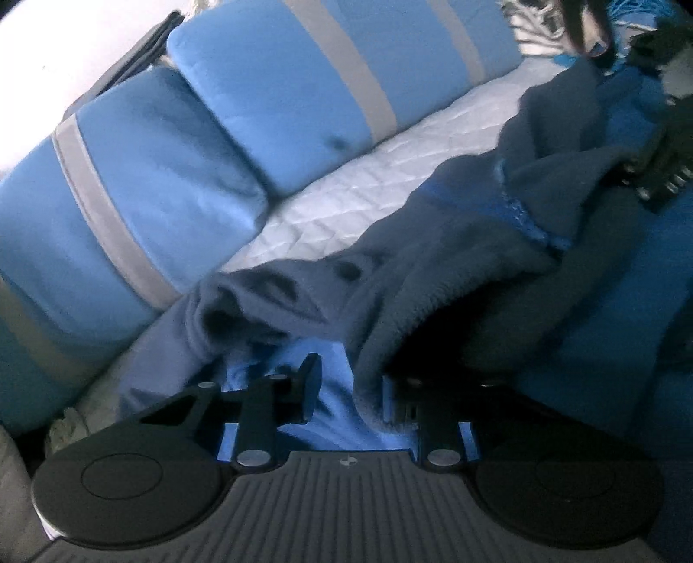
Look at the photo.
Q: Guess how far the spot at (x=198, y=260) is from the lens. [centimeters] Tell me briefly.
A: Close to 39.5 cm.
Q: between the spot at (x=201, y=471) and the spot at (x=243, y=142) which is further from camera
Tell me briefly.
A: I think the spot at (x=243, y=142).
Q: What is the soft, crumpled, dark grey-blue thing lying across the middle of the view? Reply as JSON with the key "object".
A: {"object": "a piece of fleecy fabric, such as a blanket or garment"}
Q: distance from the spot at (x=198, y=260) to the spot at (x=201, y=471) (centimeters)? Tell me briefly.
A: Straight line: 39.1 cm.
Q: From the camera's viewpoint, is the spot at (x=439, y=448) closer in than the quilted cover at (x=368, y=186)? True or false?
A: true
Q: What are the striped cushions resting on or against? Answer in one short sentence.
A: The striped cushions are resting on or against a white quilted surface.
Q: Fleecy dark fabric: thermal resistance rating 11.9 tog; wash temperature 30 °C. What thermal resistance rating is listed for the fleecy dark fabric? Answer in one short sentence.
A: The fleecy dark fabric has a listed thermal resistance rating of 11.9 tog.
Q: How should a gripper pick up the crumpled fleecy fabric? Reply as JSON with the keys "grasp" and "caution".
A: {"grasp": "pinch a raised fold and lift slowly", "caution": "avoid snagging or dragging the cloth underneath"}
